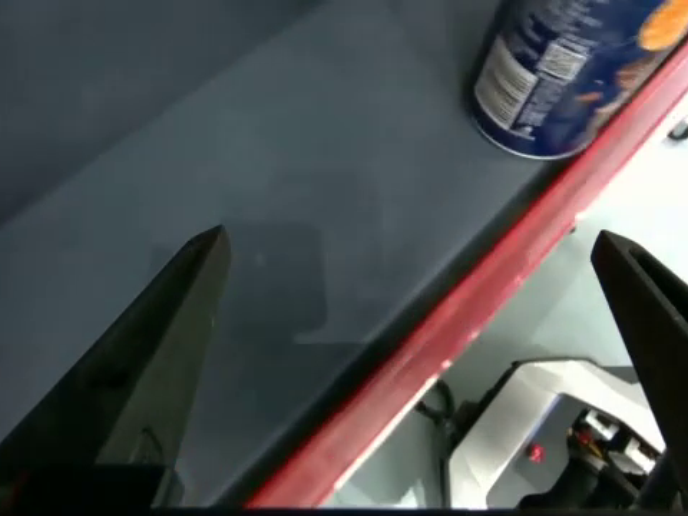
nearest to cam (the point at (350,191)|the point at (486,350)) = the point at (350,191)
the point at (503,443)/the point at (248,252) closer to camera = the point at (248,252)
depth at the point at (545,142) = 19.8 cm
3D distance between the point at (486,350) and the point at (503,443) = 29.4 cm
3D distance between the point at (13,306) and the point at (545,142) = 22.2 cm
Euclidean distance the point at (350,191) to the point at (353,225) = 1.6 cm
